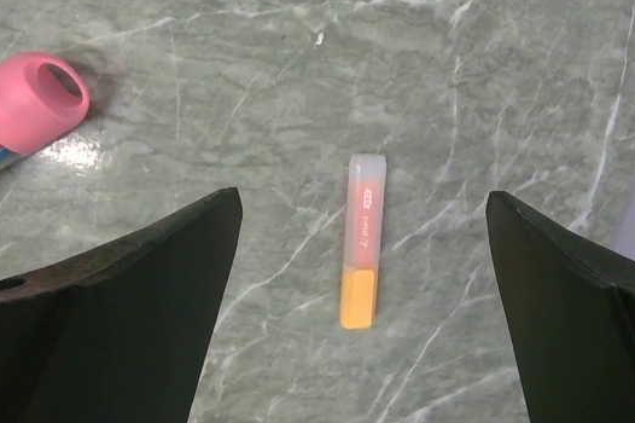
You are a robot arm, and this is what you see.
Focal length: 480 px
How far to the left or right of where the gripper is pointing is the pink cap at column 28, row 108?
I'd say 15.9 cm left.
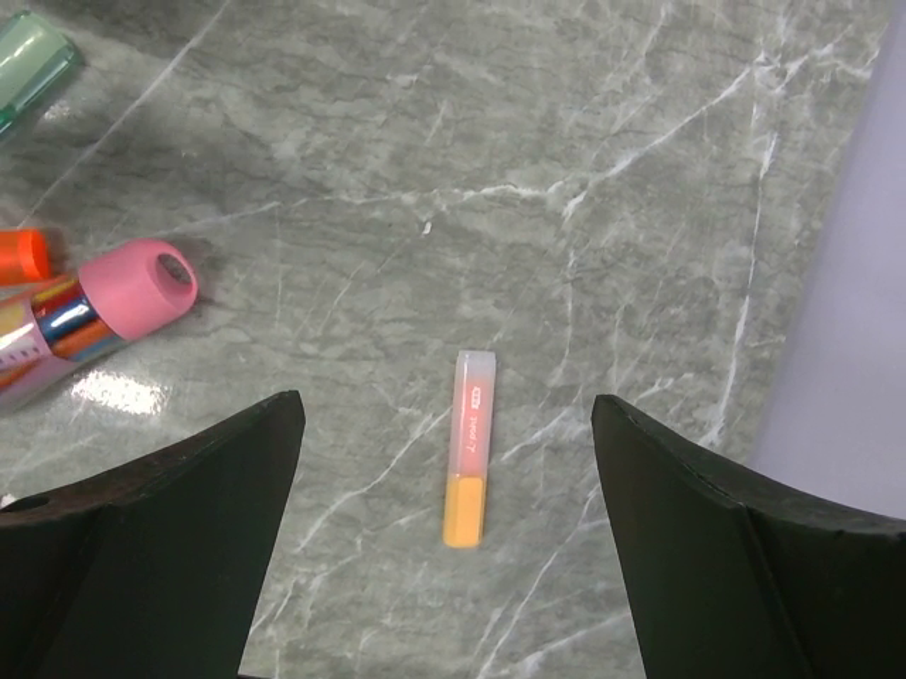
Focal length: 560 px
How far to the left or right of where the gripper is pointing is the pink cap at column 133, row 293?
I'd say 14.9 cm left.
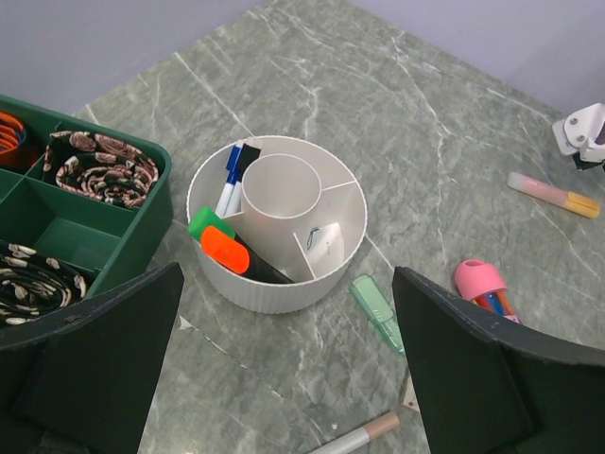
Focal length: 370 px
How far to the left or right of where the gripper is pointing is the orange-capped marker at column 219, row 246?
I'd say 5.0 cm left.
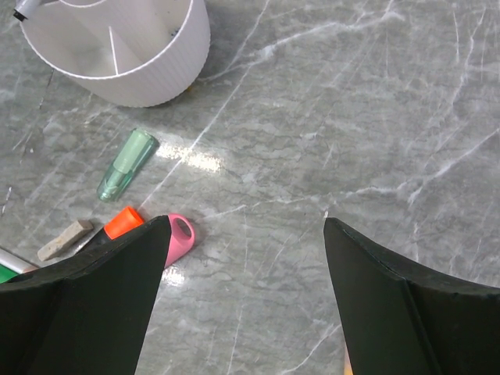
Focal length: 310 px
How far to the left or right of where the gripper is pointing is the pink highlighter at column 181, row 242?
I'd say 6.4 cm left.
